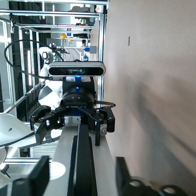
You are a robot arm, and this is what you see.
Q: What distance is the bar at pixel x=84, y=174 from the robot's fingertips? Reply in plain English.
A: Distance from the fingertips to the bar at pixel x=84, y=174: 9 mm.
